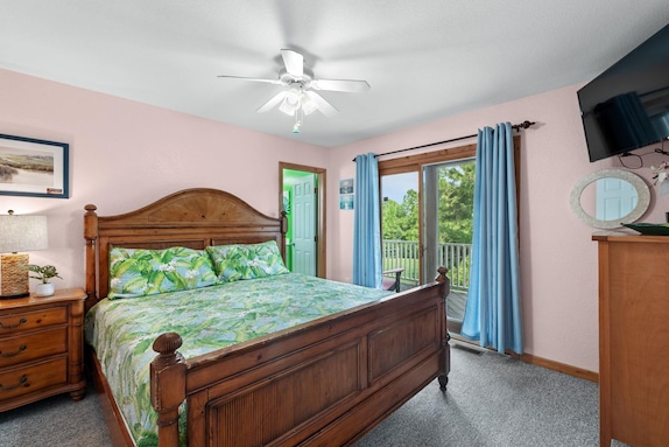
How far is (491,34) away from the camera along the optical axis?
1960 mm

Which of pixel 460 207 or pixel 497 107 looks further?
pixel 460 207

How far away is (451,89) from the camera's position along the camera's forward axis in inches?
108

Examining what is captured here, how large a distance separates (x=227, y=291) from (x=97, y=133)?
191 cm

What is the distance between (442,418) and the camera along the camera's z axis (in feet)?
6.79

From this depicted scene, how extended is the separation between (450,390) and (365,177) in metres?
2.73

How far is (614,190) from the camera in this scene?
2485 millimetres

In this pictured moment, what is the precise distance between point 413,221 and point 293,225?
7.67 feet

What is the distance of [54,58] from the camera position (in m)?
2.18

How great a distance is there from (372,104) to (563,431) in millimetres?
2991

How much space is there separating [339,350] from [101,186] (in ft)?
8.84

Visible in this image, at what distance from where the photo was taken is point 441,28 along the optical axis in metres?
1.89

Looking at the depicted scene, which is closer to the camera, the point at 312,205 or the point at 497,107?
the point at 497,107

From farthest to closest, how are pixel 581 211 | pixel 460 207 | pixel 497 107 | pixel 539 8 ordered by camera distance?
1. pixel 460 207
2. pixel 497 107
3. pixel 581 211
4. pixel 539 8

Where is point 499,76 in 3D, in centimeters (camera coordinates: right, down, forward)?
(136, -122, 252)

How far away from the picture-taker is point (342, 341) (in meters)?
1.61

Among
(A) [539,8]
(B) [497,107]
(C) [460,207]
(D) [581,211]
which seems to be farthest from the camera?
(C) [460,207]

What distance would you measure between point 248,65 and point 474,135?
2380 mm

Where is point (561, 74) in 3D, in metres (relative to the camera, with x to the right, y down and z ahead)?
(1.84, -1.21, 2.48)

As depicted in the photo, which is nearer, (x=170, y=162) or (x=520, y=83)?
(x=520, y=83)

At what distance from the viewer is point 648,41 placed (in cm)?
178

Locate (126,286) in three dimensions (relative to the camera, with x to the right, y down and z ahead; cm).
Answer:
(-171, 52, 241)

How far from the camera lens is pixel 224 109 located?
10.4ft
